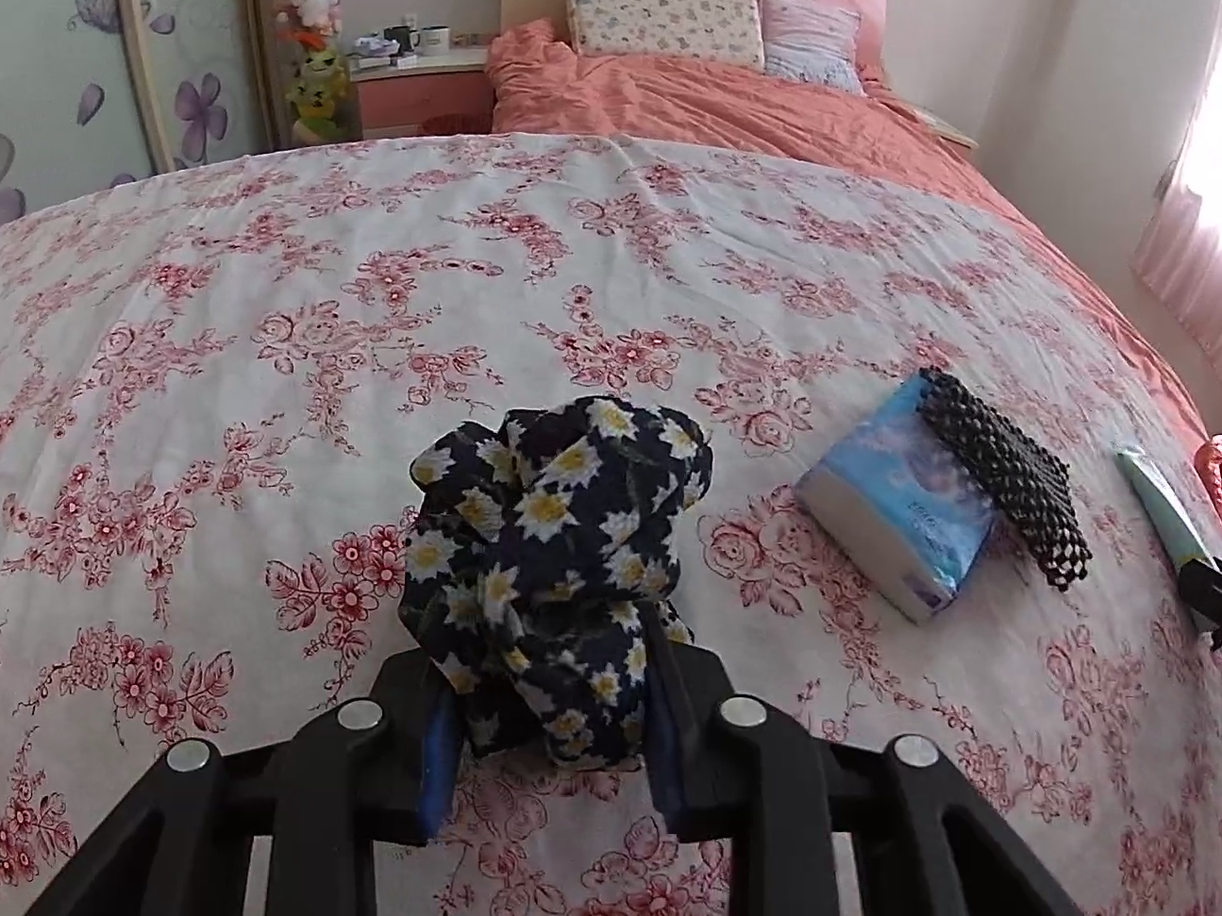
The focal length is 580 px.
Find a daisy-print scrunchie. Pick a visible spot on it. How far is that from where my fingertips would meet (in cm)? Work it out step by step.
Where the fingertips would meet: pixel (552, 612), depth ≈ 13.1 cm
Daisy-print scrunchie: pixel (556, 563), depth ≈ 9.0 cm
Ahead = object depth − fingertip depth = 9.0 − 13.1 = -4.1 cm
Right of the fingertips ≈ 0.1 cm
Down from the fingertips ≈ -1.9 cm
Distance = √(ahead² + right² + down²) = √((-4.1)² + 0.1² + (-1.9)²) = 4.5 cm
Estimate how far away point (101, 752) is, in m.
0.095
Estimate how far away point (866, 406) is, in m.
0.183
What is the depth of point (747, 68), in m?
1.538
